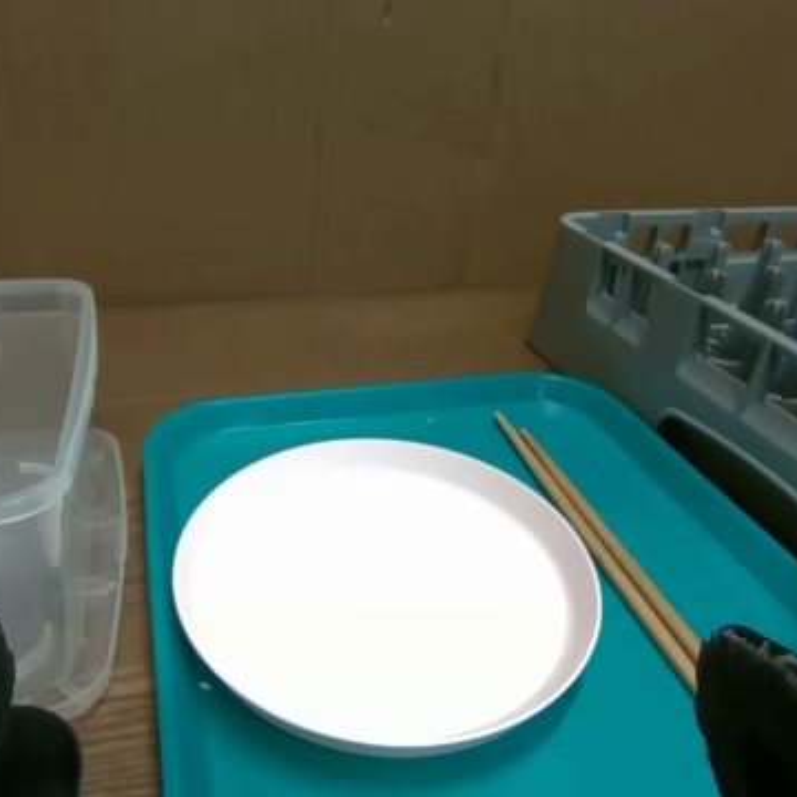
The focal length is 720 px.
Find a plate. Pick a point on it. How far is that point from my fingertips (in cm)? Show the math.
Where the fingertips would meet: at (351, 655), depth ≈ 9.5 cm
Plate: at (386, 587), depth ≈ 33.0 cm
Ahead = object depth - fingertip depth = 33.0 - 9.5 = 23.5 cm
Right of the fingertips ≈ 1.4 cm
Down from the fingertips ≈ 5.2 cm
Total distance = sqrt(ahead^2 + right^2 + down^2) = sqrt(23.5^2 + 1.4^2 + 5.2^2) = 24.1 cm
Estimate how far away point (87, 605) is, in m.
0.312
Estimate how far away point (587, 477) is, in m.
0.421
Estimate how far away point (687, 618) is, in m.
0.329
